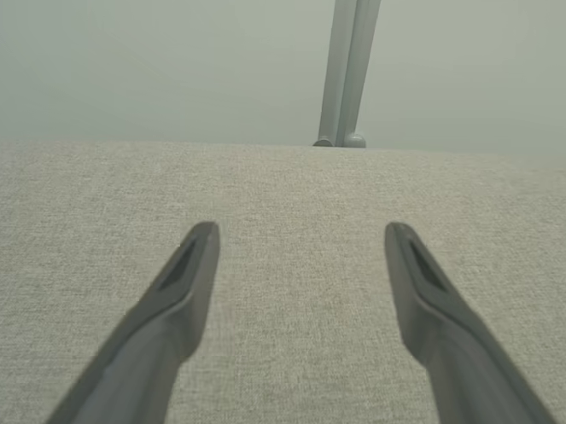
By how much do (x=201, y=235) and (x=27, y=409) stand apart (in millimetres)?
125

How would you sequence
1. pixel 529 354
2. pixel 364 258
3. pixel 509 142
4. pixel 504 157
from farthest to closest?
pixel 509 142 → pixel 504 157 → pixel 364 258 → pixel 529 354

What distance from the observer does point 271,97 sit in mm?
663

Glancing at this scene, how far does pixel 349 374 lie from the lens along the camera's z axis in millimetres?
183

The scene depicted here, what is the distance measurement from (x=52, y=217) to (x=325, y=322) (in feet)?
0.588

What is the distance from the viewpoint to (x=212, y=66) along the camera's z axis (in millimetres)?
628

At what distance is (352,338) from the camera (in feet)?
0.650

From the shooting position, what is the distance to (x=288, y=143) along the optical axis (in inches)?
27.85

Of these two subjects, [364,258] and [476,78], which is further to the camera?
[476,78]

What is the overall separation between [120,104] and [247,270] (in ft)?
1.692

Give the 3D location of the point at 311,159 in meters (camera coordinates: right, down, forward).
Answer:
(0.025, -0.046, 0.366)

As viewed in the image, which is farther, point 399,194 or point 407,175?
point 407,175

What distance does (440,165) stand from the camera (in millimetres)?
380

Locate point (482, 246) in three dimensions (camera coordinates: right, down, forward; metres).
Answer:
(0.129, 0.022, 0.264)

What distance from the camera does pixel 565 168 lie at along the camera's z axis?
39.7cm

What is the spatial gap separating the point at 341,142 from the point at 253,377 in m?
0.596

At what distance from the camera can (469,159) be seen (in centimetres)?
40.2

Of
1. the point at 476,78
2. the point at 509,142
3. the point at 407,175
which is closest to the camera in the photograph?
the point at 407,175

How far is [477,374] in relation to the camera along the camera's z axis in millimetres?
67

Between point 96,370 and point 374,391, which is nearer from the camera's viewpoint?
point 96,370

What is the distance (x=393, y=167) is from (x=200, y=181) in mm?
168

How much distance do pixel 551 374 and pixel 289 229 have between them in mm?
157

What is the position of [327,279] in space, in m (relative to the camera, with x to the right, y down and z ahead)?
(0.025, 0.037, 0.229)
